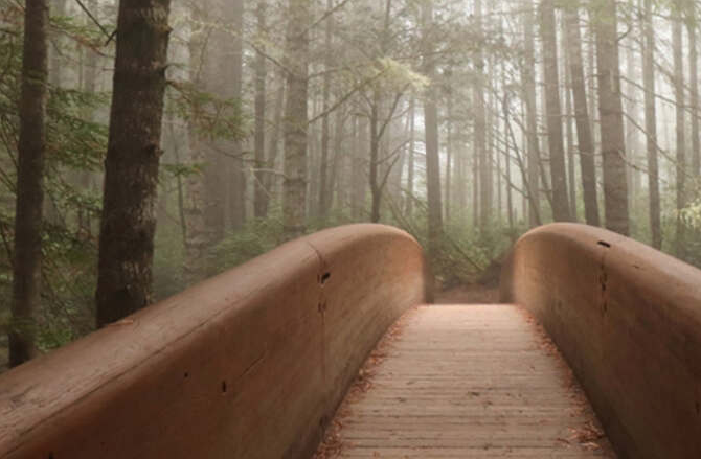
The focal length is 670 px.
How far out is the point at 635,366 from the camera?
111 inches

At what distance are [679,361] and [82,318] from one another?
7.22 metres

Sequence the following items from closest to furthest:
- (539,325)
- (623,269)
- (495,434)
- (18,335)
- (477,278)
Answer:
(623,269) → (495,434) → (18,335) → (539,325) → (477,278)

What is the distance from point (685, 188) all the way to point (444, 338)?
19.4ft

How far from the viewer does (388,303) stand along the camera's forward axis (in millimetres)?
6253

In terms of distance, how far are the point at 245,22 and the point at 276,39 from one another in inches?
83.9

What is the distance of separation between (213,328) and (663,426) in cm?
164

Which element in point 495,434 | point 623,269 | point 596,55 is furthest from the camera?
point 596,55

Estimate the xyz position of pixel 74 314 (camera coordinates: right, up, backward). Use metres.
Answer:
(-2.95, -0.88, -8.13)

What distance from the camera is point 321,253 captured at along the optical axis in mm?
3629

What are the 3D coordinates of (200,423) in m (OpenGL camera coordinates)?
(-0.41, -0.55, -2.11)

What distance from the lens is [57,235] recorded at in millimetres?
6337

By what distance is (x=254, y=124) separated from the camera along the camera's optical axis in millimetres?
15876

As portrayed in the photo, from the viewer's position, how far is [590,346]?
3923 millimetres

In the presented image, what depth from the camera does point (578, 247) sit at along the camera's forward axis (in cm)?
423

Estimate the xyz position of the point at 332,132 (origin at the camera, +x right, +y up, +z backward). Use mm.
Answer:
(-615, 3743, -25669)

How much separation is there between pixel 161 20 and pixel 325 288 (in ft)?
6.50

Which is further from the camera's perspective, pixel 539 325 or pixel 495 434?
pixel 539 325

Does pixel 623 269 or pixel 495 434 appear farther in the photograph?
pixel 495 434

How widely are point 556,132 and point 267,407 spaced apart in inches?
453

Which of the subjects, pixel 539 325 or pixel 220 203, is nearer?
pixel 539 325

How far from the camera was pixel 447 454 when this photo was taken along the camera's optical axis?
11.6ft

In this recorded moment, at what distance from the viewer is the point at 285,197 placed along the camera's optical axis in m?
11.0
